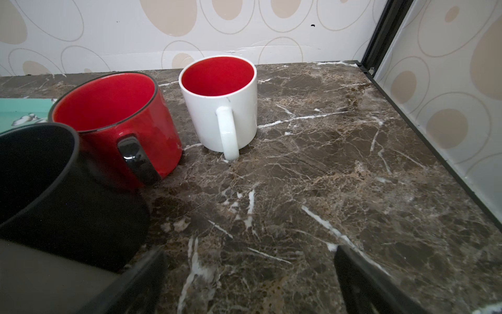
> remaining TCP advance to the black mug at pixel (x=65, y=214), in inches? Number only.
0.5
> In the end effector frame, what up/down move lines me up with the black mug at pixel (x=65, y=214), in inches? Number only. Use signs: + is up.
+0.6
> What is the Euclidean distance from the gripper fingertips to the red mug at pixel (x=115, y=110), in inches? Number only.
8.1
> Does reaching the black mug at pixel (x=65, y=214) mean moving the hand left or right?
left
